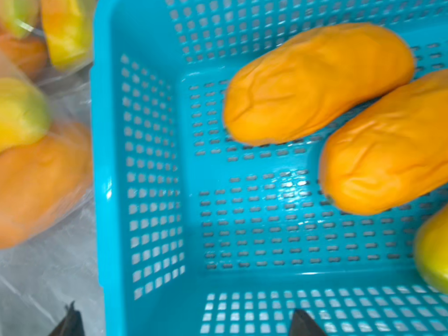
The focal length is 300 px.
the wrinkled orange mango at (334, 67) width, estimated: 2.6 in
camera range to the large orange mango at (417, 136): 7.9 in
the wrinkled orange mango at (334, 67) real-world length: 5.8 in
